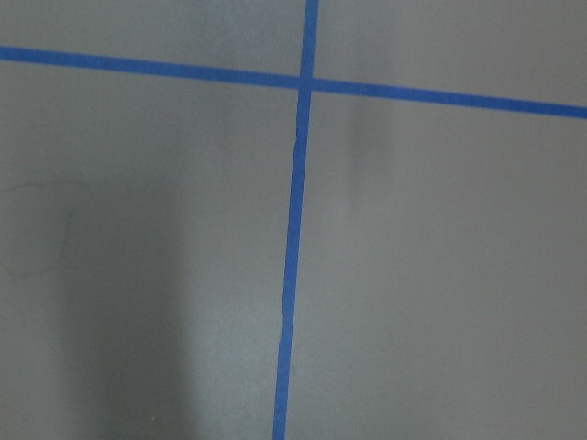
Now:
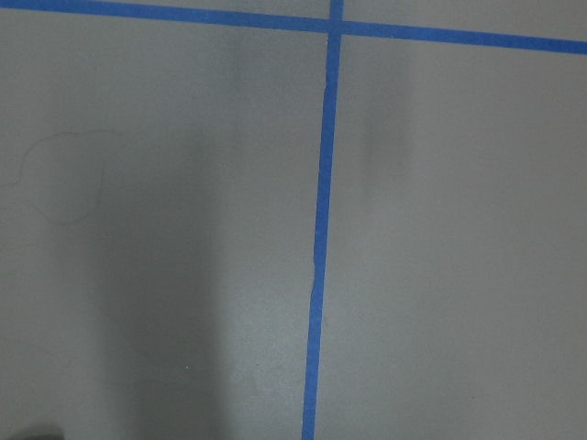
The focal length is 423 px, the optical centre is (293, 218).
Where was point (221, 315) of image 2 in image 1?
[189, 366]
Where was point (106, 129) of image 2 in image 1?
[74, 180]
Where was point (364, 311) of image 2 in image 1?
[331, 359]
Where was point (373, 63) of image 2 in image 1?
[342, 119]
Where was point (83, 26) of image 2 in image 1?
[51, 76]
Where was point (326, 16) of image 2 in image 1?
[297, 74]
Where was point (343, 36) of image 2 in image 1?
[313, 92]
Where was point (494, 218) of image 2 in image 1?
[457, 269]
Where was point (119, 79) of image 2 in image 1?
[88, 130]
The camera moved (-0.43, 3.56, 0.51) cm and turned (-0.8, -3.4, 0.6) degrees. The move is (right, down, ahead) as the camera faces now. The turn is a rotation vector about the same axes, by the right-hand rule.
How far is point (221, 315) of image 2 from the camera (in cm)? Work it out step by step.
Same point in image 1: (189, 366)
Lens distortion: small
With the camera's turn undone = (189, 366) rotated by (0.8, 3.4, -0.6) degrees = (217, 359)
Shift in y = 359 - 315 = 44 px
Pixels from centre = 359 - 218 = 141 px
Depth = (focal length * move down - pixels from centre * move ahead) / shift = (423 * 3.56 - 141 * 0.51) / 44 = (1505.88 - 71.91) / 44 = 1433.97 / 44 = 32.6 cm
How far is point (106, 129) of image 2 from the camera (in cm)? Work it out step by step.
Same point in image 1: (74, 180)
Lens distortion: small
With the camera's turn undone = (74, 180) rotated by (0.8, 3.4, -0.6) degrees = (104, 177)
Shift in y = 177 - 129 = 48 px
Pixels from centre = 177 - 218 = -41 px
Depth = (focal length * move down - pixels from centre * move ahead) / shift = (423 * 3.56 - (-41) * 0.51) / 48 = (1505.88 - (-20.91)) / 48 = 1526.79 / 48 = 31.8 cm
